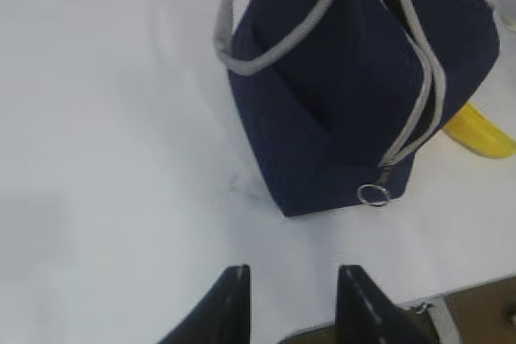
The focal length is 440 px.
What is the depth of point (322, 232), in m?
0.468
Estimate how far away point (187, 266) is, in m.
0.416
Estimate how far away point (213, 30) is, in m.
0.590
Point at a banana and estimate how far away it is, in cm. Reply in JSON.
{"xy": [468, 128], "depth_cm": 55.3}
